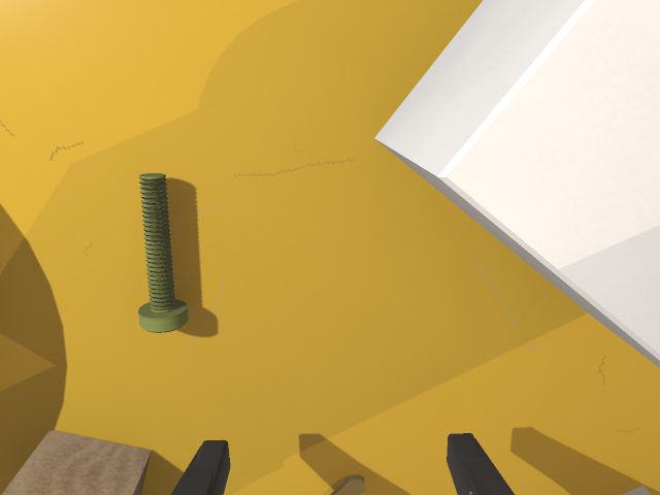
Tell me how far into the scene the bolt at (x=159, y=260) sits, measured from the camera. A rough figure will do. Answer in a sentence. The bolt at (x=159, y=260) appears at a camera distance of 153 mm.
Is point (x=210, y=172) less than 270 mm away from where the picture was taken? Yes.
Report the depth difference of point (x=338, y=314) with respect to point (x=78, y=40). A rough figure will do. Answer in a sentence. Relative to point (x=78, y=40), point (x=338, y=314) is further back by 30 mm.
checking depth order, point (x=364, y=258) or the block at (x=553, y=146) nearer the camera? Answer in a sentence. Comparing how far point (x=364, y=258) and the block at (x=553, y=146) are from the camera, the nearer is the block at (x=553, y=146).
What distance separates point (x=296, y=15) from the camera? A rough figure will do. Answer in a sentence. From the viewpoint of this photo, point (x=296, y=15) is 144 mm away.
